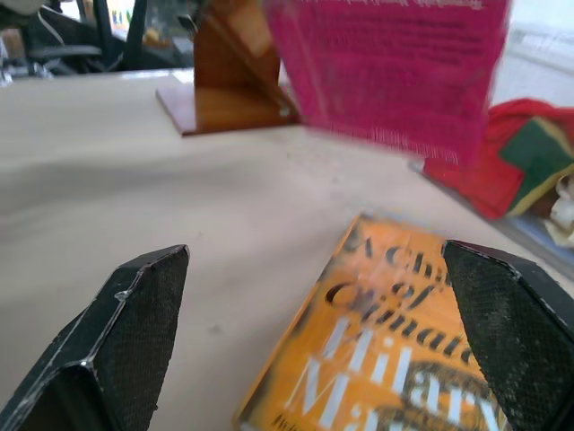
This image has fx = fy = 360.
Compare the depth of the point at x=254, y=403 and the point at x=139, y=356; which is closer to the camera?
The point at x=139, y=356
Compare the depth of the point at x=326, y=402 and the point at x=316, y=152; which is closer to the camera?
The point at x=326, y=402
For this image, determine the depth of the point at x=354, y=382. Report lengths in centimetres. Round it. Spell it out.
Twenty-two centimetres
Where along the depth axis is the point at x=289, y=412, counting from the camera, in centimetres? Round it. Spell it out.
Twenty centimetres
